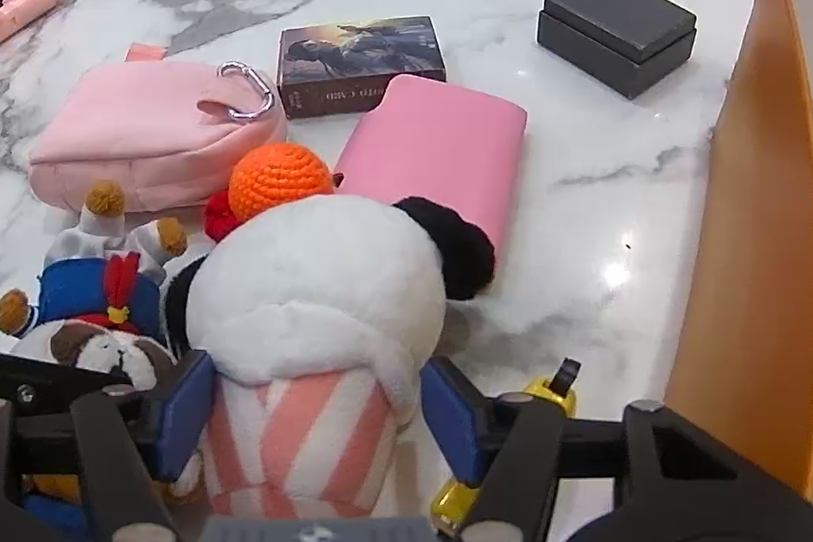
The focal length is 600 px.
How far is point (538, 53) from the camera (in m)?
0.33
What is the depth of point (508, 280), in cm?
23.3
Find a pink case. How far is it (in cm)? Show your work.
Location: (434, 144)
Endpoints: (358, 121), (518, 184)
Apparent size = √((518 - 358)² + (184 - 121)²) = 172 px
True size ≈ 7.8 cm
Distance = focal length × true size / apparent size = 600 × 7.8 / 172 = 27.2 cm
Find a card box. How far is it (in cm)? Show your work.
Location: (362, 61)
Endpoints: (276, 76), (442, 58)
Apparent size = √((442 - 276)² + (76 - 58)²) = 167 px
True size ≈ 8.7 cm
Distance = focal length × true size / apparent size = 600 × 8.7 / 167 = 31.3 cm
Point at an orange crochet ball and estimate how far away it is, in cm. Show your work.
Location: (279, 176)
Endpoints: (203, 209), (319, 159)
Apparent size = √((319 - 203)² + (209 - 159)²) = 126 px
True size ≈ 5.1 cm
Distance = focal length × true size / apparent size = 600 × 5.1 / 126 = 24.3 cm
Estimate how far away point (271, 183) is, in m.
0.23
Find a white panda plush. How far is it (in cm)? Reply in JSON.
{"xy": [323, 287], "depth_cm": 13.7}
